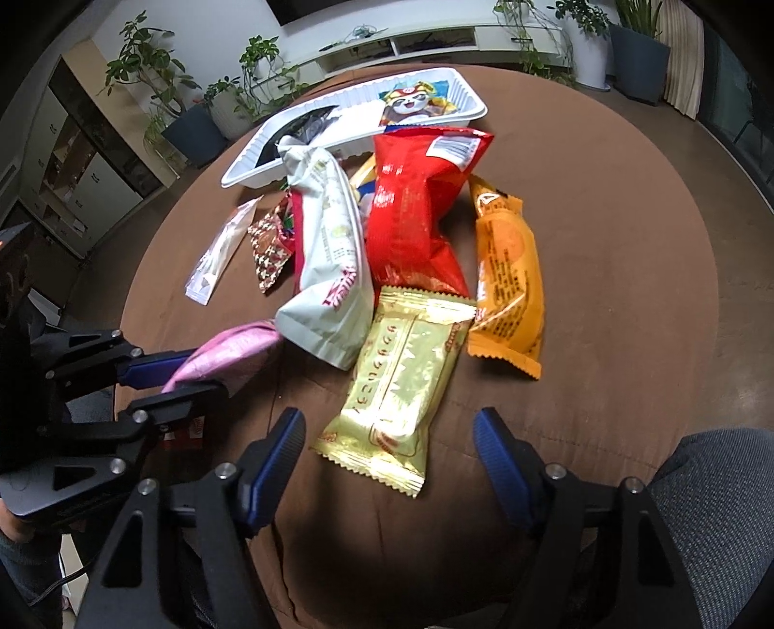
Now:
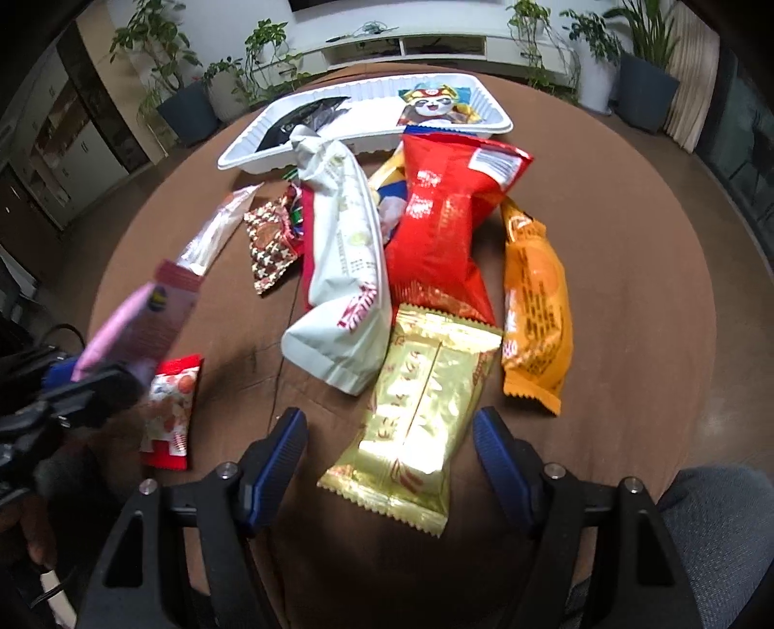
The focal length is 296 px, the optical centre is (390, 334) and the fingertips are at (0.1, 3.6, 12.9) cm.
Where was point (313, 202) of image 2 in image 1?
[302, 205]
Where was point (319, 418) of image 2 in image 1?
[315, 396]
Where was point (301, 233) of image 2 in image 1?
[293, 234]
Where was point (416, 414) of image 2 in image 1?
[391, 381]
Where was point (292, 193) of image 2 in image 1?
[286, 201]
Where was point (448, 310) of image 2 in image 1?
[423, 287]
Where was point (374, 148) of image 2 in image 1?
[361, 151]
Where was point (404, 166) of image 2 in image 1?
[375, 163]
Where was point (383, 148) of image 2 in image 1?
[369, 150]
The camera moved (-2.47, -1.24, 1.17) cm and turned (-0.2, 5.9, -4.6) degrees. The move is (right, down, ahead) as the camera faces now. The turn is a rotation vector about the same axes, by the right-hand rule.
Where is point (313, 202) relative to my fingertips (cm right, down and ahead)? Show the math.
Match in image 1: (302, 205)
Lens distortion: significant, but it mostly cancels in the depth
Corrected for the turn = (302, 205) rotated by (0.2, -5.9, 4.6) degrees = (279, 191)
Parallax in x = 279 - 313 = -34 px
Pixels from centre = 279 - 390 = -111 px
Depth = (focal length * move right - pixels from centre * move ahead) / parallax = (296 * (-2.47) - (-111) * 1.17) / (-34) = (-731.12 - (-129.87)) / (-34) = -601.25 / (-34) = 17.7 cm
Right of the camera: about -5.1 cm
Down from the camera: about -8.7 cm
From the fingertips = (right, down, depth) - fingertips = (-5.1, -8.7, 17.7) - (0.1, 3.6, 12.9) = (-5.2, -12.3, 4.8) cm
Between the fingers? no
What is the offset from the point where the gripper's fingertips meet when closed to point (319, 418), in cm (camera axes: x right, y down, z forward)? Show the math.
Match in image 1: (315, 396)
Lens distortion: small
Corrected for the turn = (315, 396) rotated by (0.2, -5.9, 4.6) degrees = (277, 389)
Parallax in x = 277 - 319 = -42 px
Pixels from centre = 277 - 390 = -113 px
Depth = (focal length * move right - pixels from centre * move ahead) / parallax = (296 * (-2.47) - (-113) * 1.17) / (-42) = (-731.12 - (-132.21)) / (-42) = -598.91 / (-42) = 14.3 cm
Right of the camera: about -3.6 cm
Down from the camera: about 4.3 cm
From the fingertips = (right, down, depth) - fingertips = (-3.6, 4.3, 14.3) - (0.1, 3.6, 12.9) = (-3.7, 0.7, 1.4) cm
Between the fingers? maybe
